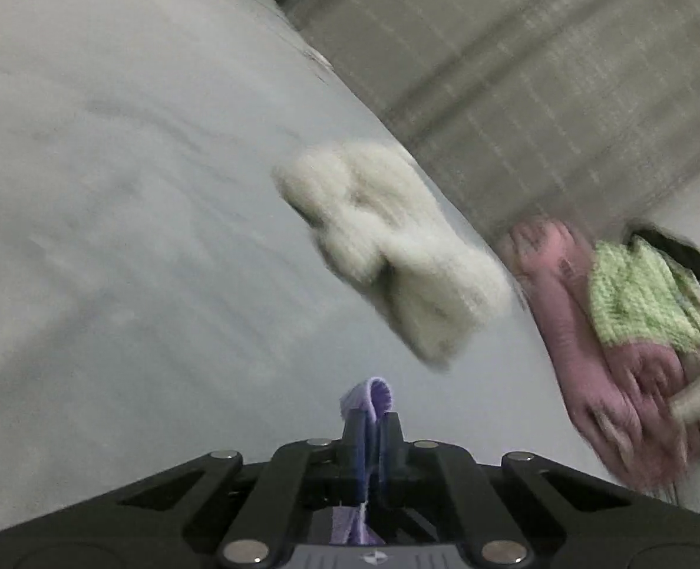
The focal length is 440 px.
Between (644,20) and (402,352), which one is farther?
(644,20)

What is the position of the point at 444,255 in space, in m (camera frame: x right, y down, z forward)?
(0.090, -0.029, 0.413)

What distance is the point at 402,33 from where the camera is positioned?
6.591ft

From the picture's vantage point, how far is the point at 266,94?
0.59 meters

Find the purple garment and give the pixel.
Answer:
(370, 397)

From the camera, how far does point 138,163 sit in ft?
0.89

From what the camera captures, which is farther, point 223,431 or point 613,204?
point 613,204

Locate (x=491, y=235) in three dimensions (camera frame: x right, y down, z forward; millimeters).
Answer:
(796, -285, 2390)

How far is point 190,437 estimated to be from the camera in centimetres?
18.2

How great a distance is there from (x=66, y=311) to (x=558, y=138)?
96.31 inches

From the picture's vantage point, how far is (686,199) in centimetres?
205.0

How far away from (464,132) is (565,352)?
1520 mm

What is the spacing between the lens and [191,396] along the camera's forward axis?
7.77 inches

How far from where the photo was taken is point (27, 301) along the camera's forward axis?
15.3 centimetres

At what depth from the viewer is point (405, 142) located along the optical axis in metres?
2.24

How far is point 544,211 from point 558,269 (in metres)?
0.63

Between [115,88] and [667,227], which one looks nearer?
[115,88]

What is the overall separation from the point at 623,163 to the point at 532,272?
1.02 metres
